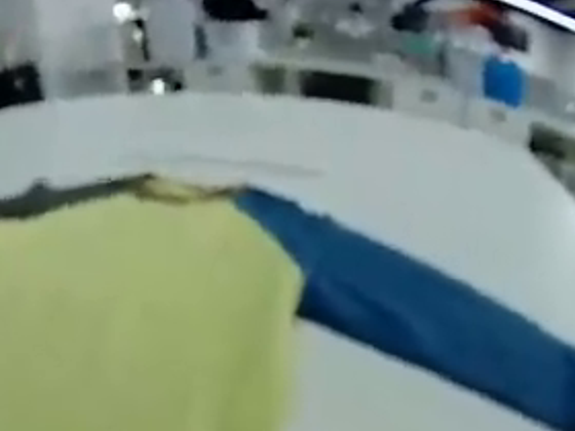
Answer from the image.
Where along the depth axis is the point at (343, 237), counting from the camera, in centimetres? Approximately 39.0 cm.
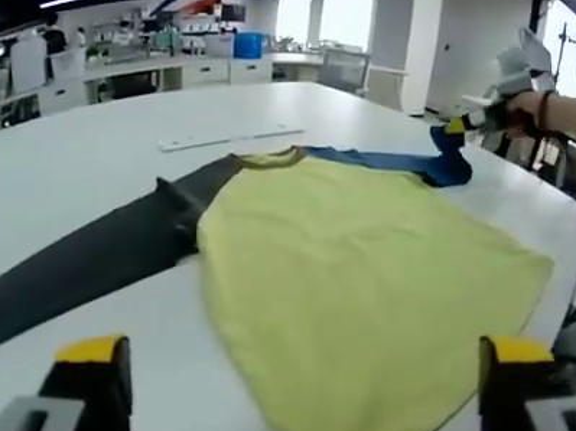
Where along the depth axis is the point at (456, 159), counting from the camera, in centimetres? Approximately 48.3 cm.
